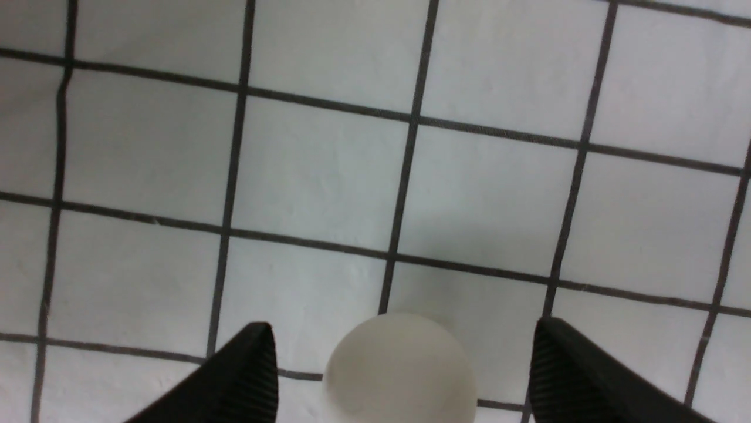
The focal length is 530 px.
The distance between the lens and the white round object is 0.166 meters.
